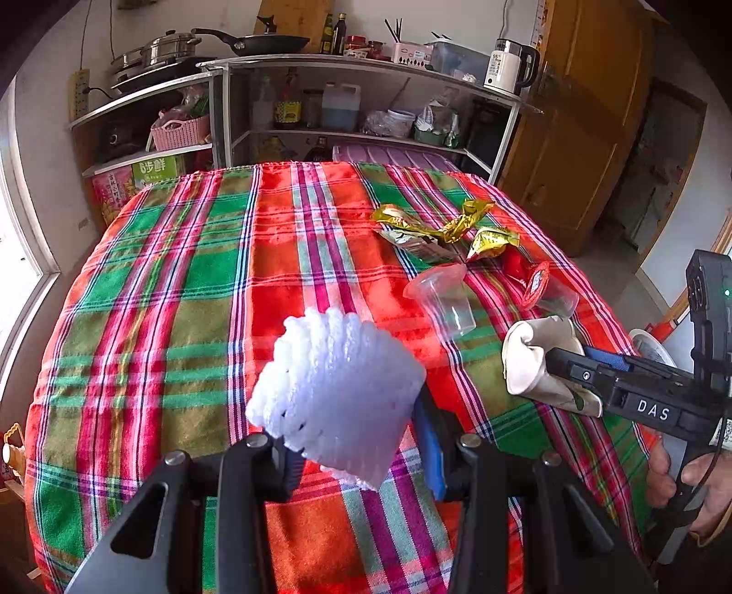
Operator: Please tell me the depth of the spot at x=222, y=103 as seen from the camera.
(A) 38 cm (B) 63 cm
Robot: B
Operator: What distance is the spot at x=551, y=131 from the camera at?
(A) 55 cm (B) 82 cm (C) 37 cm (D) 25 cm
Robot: B
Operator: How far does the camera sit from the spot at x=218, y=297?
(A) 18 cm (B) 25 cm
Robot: A
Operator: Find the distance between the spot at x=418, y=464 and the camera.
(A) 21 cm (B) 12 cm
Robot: B
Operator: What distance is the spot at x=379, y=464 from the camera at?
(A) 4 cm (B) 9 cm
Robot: B
